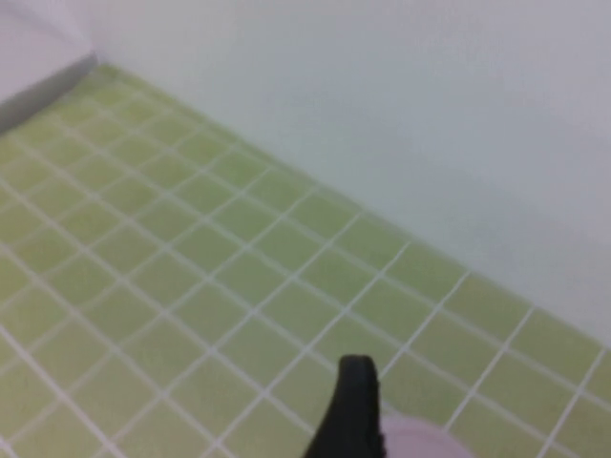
Please tell me the depth of the spot at <441, 180> as seen from the camera. Tell me briefly.
The spot at <441, 180> sits 15.4 in from the camera.
What's the camera depth reading for the spot at <438, 173>? Tell me briefly.
The scene depth at the spot at <438, 173> is 15.3 in.
What's the depth to the spot at <360, 153>? Answer in a sentence.
The picture puts the spot at <360, 153> at a depth of 17.0 in.
Measure the spot at <360, 153> to the spot at <284, 291>, straight line. Answer in a sentence.
The distance separating the spot at <360, 153> and the spot at <284, 291> is roughly 4.7 in.
